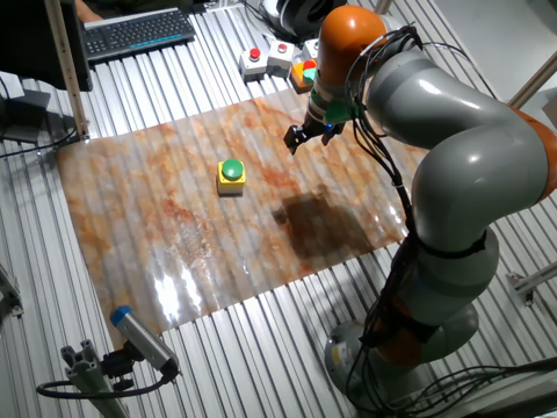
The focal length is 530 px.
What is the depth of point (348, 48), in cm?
95.8
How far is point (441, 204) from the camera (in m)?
0.723
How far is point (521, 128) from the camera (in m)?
0.730
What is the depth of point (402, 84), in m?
0.842
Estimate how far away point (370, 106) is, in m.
0.906
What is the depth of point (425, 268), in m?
0.867
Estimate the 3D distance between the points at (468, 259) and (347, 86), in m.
0.428
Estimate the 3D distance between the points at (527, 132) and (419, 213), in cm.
17.8
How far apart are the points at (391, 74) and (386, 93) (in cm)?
3.2
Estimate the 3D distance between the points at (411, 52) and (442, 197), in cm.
30.0
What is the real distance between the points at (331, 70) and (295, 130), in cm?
23.1
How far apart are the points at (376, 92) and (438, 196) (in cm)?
24.4
